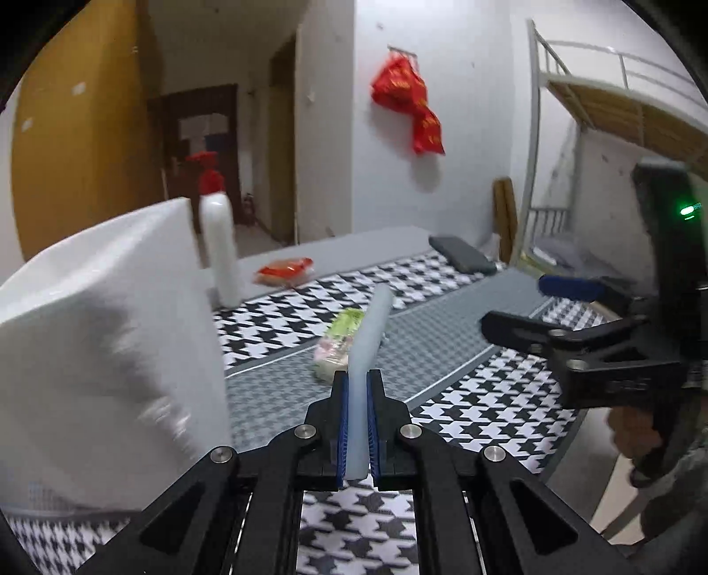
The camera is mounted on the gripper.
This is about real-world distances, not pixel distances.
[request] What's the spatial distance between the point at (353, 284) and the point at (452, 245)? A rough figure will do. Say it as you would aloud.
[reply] Twenty-five centimetres.
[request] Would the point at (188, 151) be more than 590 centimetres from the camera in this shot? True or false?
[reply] False.
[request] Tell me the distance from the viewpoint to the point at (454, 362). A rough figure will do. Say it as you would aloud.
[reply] Twenty-five centimetres.
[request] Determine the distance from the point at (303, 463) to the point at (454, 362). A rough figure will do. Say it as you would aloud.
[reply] Twenty-two centimetres.
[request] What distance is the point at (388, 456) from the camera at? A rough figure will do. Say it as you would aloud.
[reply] Seven centimetres.
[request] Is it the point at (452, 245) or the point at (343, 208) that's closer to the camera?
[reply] The point at (452, 245).
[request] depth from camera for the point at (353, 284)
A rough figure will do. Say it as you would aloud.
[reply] Thirty-nine centimetres.
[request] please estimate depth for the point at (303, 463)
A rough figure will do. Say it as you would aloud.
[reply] Seven centimetres.
